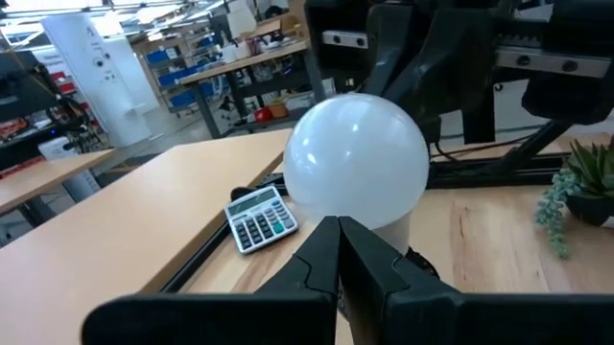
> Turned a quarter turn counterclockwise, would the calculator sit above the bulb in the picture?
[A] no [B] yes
A
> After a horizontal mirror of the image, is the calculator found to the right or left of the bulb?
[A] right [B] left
A
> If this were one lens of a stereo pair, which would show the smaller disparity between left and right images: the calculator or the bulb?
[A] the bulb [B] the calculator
B
